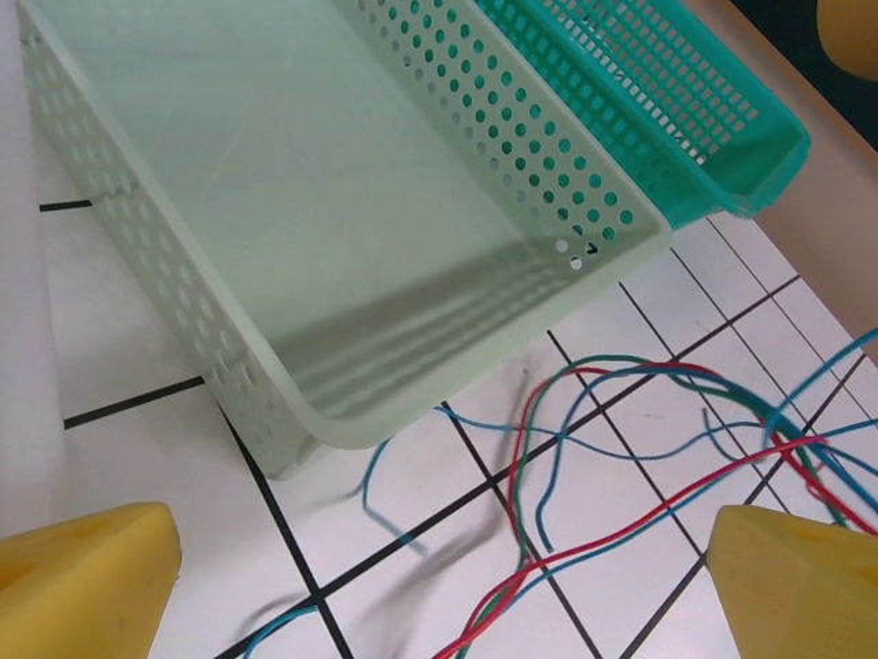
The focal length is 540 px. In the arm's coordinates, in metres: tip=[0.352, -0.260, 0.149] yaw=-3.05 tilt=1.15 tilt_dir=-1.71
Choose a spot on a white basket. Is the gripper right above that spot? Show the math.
White basket: pixel (349, 192)
Going straight down, the gripper lands at: (265, 631)
Offset right in the image ≈ 0.003 m
Offset up in the image ≈ 0.230 m
Image right, in the arm's axes = (cos(yaw), sin(yaw)) = (cos(-3.05), sin(-3.05)) = (-0.996, -0.091)
Image up, in the arm's axes = (-sin(yaw), cos(yaw)) = (0.091, -0.996)
Move = offset right × image right + offset up × image up = 0.003 × (-0.996, -0.091) + 0.230 × (0.091, -0.996) = (0.018, -0.229) m
New position = tip + move = (0.352, -0.260) + (0.018, -0.229) = (0.370, -0.489) m
Distance to move = √(0.018² + (-0.229)²) = 0.230 m
Lined up (within 0.02 m)? 0.230 ≥ 0.02, so no
